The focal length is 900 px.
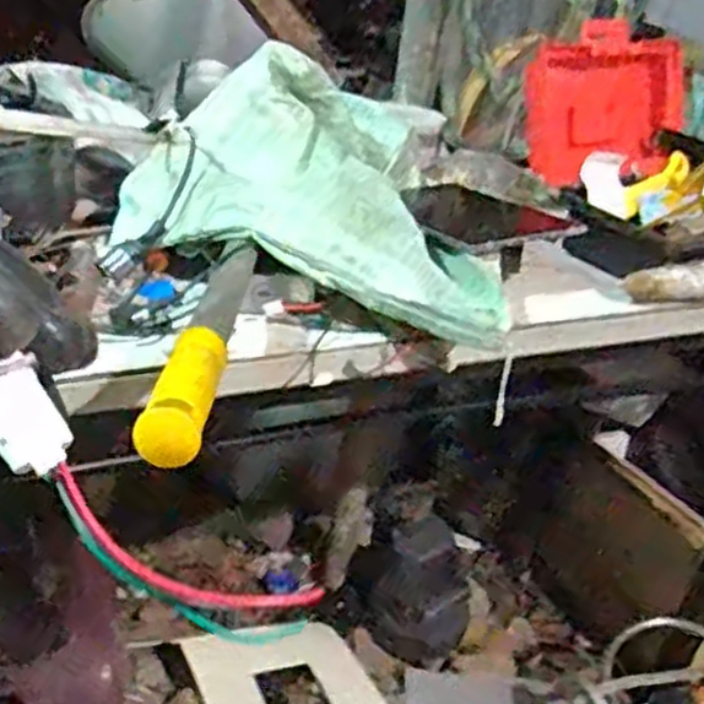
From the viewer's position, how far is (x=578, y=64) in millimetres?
904

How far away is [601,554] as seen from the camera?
1.394 metres

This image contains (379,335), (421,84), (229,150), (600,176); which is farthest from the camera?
(421,84)

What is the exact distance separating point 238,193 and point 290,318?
101mm

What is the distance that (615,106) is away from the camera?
95.3 centimetres

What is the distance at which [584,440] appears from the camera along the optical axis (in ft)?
4.725

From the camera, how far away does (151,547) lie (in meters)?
1.444

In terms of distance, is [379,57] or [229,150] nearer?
[229,150]

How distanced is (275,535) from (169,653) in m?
0.313

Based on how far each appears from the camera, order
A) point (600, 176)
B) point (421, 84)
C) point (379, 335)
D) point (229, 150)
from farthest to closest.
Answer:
point (421, 84)
point (600, 176)
point (229, 150)
point (379, 335)

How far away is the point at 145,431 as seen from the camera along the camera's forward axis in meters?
0.381

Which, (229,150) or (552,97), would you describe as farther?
(552,97)

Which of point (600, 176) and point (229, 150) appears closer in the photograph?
point (229, 150)

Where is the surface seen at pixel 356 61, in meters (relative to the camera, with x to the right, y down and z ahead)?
(0.002, -0.331, 1.062)

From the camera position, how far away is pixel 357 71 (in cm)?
105.9

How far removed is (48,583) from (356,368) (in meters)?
0.715

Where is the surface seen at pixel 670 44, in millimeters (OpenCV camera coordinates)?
(317, -307, 964)

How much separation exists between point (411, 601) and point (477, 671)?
13.3 cm

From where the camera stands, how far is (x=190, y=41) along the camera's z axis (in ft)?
5.416

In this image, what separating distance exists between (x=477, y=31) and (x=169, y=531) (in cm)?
90.2

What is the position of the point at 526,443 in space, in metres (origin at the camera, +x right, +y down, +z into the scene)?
(0.282, 0.151, 1.491)

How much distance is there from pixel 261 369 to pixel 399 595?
0.753 m

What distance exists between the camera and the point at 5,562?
3.828 feet
